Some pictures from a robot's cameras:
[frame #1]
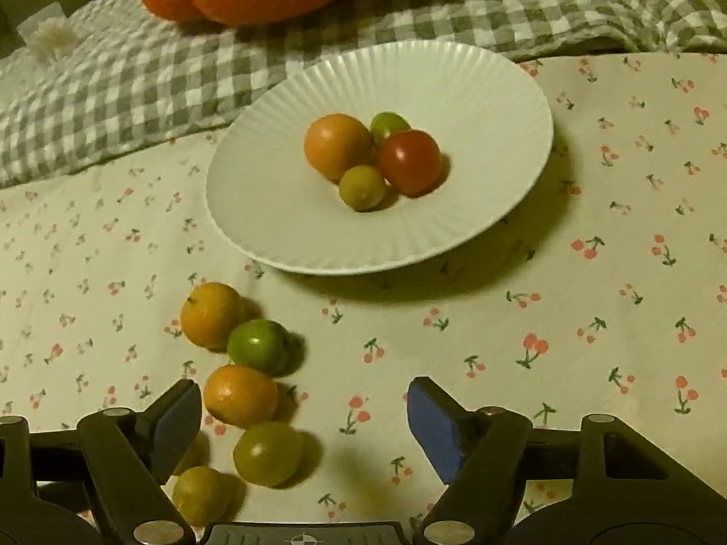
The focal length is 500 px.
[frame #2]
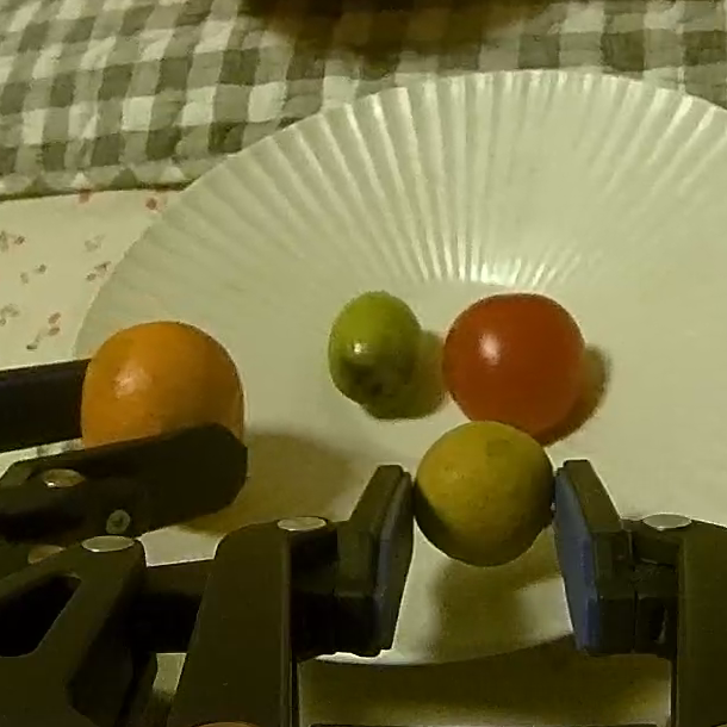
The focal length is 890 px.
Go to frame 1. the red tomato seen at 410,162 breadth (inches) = 1.5
